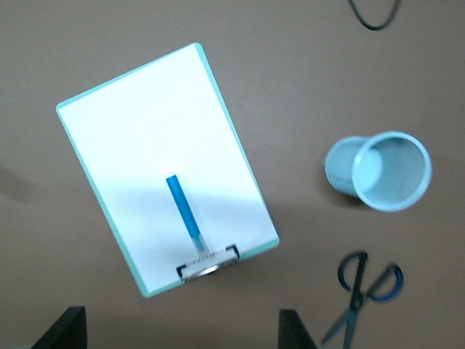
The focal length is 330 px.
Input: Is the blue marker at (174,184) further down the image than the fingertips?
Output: no
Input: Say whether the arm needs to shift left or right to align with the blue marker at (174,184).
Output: left
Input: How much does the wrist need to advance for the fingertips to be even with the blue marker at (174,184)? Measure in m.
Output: approximately 0.303 meters
